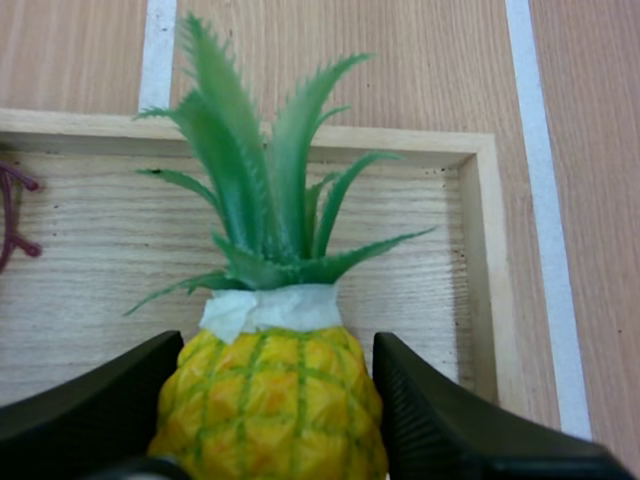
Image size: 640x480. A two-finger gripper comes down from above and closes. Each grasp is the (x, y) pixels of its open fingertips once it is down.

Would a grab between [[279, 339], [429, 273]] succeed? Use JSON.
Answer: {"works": false, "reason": "slips"}

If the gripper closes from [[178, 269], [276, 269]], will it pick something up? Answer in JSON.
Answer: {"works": false, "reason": "misses"}

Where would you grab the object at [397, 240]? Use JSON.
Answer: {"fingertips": [[365, 215], [399, 281]]}

